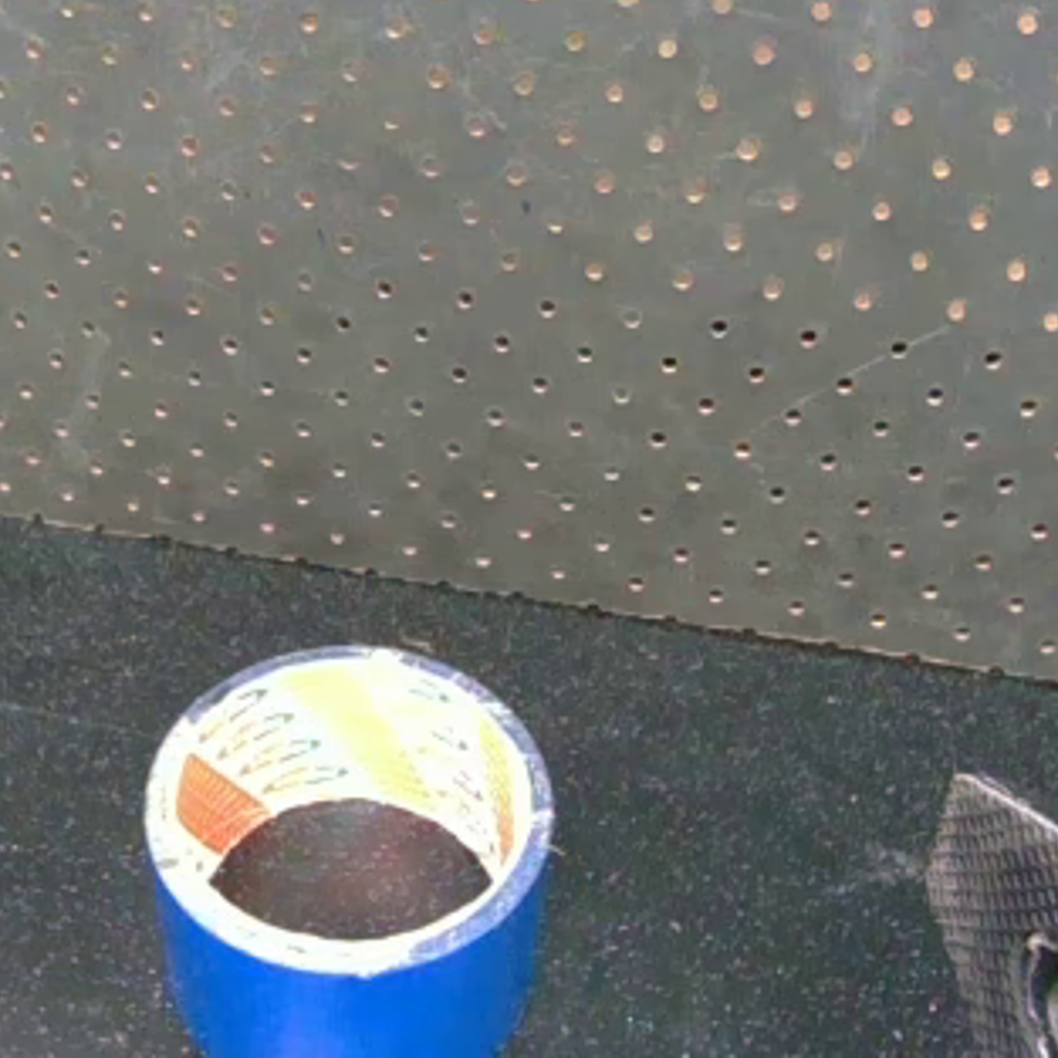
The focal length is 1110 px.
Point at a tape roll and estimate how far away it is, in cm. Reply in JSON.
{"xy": [346, 721], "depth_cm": 28.9}
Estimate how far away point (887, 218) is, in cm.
30.5
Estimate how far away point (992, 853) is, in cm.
9.0
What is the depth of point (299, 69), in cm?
32.8
